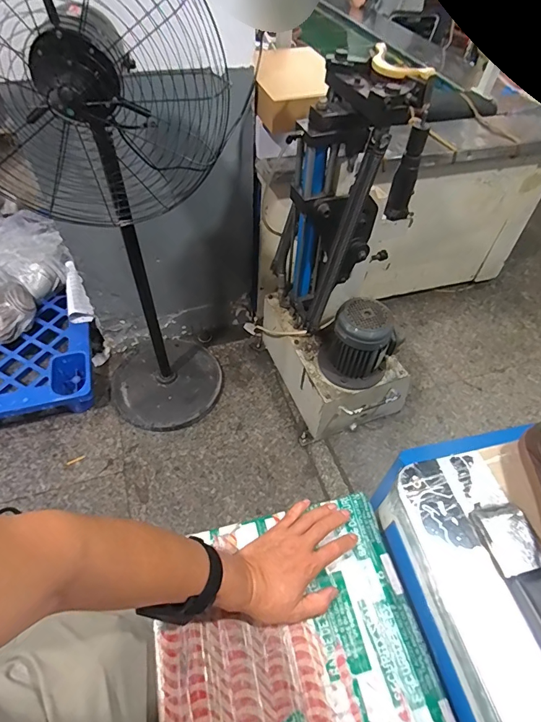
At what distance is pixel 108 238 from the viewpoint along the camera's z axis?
1242 millimetres

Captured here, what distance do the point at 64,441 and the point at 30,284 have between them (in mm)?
606

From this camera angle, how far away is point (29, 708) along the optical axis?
424 millimetres

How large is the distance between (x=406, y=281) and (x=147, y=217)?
1.145m

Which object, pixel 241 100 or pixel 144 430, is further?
pixel 144 430

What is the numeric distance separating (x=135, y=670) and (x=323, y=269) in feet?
2.988

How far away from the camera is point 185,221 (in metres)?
1.309

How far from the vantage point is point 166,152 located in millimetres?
1122

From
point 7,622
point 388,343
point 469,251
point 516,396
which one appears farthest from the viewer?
point 469,251

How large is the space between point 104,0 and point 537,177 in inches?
62.07

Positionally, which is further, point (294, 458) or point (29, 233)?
point (29, 233)

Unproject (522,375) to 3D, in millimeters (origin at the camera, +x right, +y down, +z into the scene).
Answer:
(1027, 59, 1667)

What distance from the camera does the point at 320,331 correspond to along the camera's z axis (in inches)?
53.49

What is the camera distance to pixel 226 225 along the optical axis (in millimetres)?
1395

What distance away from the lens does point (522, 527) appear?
1.646 feet

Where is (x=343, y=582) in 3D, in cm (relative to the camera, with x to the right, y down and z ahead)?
(9.5, 29.0, 53.4)

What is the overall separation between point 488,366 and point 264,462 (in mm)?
1015

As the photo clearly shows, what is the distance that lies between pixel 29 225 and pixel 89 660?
165.8 centimetres

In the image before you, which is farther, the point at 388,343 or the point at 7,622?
the point at 388,343

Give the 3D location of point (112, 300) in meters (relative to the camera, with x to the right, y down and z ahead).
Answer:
(-0.559, -0.216, 1.450)

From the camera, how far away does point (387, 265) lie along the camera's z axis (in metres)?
1.674

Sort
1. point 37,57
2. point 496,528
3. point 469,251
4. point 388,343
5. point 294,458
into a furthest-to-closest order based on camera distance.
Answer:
point 469,251
point 294,458
point 388,343
point 37,57
point 496,528

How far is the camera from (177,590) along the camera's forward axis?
406mm
